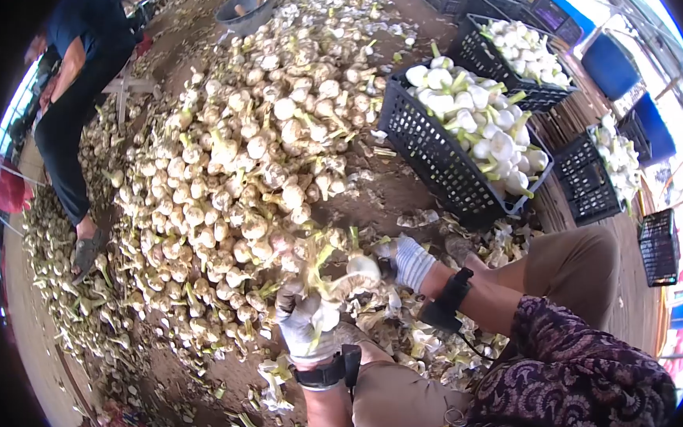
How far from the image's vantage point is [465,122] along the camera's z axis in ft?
1.472

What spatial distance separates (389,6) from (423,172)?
1.130m

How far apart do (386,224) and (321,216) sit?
0.599 ft

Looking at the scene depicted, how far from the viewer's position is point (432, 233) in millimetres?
653

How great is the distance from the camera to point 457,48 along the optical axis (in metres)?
0.632

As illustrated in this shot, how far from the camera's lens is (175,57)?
0.886m

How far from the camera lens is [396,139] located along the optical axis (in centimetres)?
69.9

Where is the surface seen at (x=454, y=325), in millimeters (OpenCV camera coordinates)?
(173, 174, 318)

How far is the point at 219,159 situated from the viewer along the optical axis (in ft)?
1.755

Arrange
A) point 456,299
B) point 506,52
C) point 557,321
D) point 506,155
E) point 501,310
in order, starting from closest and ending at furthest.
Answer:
point 557,321 → point 501,310 → point 456,299 → point 506,155 → point 506,52

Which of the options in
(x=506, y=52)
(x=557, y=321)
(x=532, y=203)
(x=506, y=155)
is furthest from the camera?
(x=532, y=203)

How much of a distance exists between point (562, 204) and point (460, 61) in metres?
0.626

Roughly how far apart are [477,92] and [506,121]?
0.322 ft

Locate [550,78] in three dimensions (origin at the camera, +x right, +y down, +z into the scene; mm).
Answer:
(683, -462, 479)

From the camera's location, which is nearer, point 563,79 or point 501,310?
point 501,310

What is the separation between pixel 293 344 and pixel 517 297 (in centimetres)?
32.6

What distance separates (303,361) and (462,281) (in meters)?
0.261

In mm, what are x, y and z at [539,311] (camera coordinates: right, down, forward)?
(270, 134, 230)

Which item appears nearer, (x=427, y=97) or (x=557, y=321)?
(x=557, y=321)

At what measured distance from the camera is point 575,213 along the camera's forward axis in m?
0.575

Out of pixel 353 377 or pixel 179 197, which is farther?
pixel 179 197

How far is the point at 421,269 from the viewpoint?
1.179 ft

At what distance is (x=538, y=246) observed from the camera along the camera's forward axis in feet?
1.146
